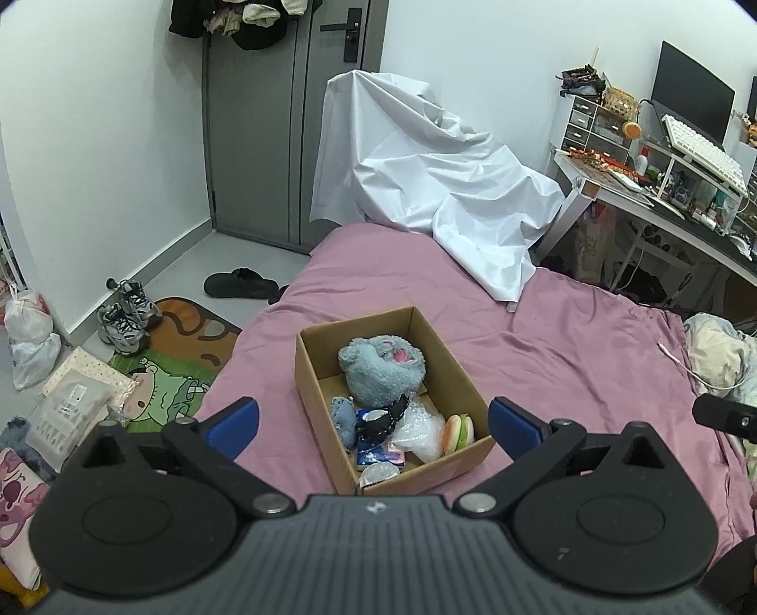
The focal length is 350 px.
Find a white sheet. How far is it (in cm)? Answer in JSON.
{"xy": [403, 163], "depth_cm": 79.9}
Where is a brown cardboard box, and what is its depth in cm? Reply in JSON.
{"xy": [448, 391], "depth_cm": 40.1}
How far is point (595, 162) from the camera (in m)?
0.747
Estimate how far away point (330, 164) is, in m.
0.843
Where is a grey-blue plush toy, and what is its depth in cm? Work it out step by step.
Pixel: (382, 368)
Edges: (347, 381), (421, 353)
Apparent span = √((421 − 347)² + (381 − 353)²) = 79 px
Real span ≈ 9.5 cm
Distance = focal length × real span ÷ apparent span = 350 × 9.5 ÷ 79 = 42.1 cm
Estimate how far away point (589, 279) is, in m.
0.981
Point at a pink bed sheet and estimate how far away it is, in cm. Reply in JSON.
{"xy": [576, 353], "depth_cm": 51.8}
